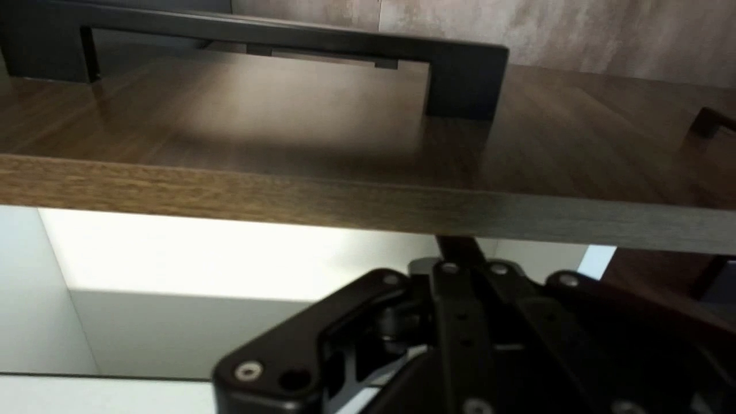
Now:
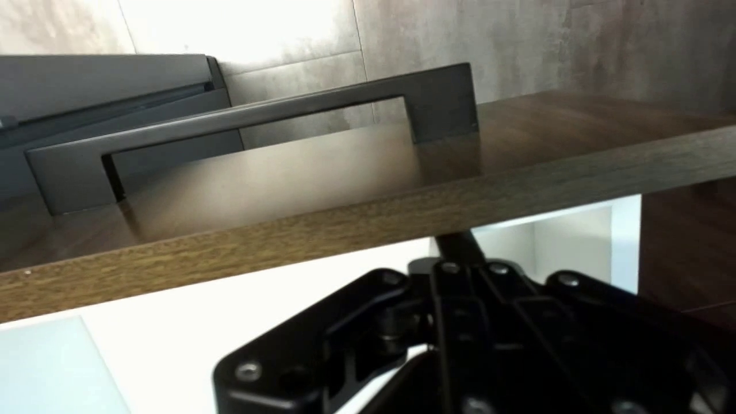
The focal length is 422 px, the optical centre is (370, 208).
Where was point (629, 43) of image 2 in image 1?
out of view
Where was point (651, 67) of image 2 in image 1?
[684, 19]
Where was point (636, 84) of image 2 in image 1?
[663, 33]
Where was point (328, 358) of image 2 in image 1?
on the gripper
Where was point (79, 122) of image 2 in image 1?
out of view
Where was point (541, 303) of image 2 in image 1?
on the gripper
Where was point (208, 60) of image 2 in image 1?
out of view
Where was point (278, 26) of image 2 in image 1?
out of view
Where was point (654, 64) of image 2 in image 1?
[688, 16]
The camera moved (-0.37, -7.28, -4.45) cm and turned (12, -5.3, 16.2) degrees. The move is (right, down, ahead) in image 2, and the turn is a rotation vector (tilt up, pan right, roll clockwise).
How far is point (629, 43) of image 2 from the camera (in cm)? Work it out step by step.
In image 1: out of view, so can't triangulate
Depth by eye: about 93.4 cm
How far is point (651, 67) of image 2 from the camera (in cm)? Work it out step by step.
In image 1: (684, 19)
Lens distortion: small
Corrected for the turn = (684, 19) rotated by (-12, 5.3, -16.2) degrees = (663, 26)
Disparity in y = 26 - 67 = -41 px
Pixels from centre = 26 - 208 = -182 px
Depth = (focal length * move down - pixels from centre * move ahead) / disparity = (422 * (-7.28) - (-182) * (-4.45)) / (-41) = (-3072.16 - 809.9) / (-41) = -3882.06 / (-41) = 94.7 cm
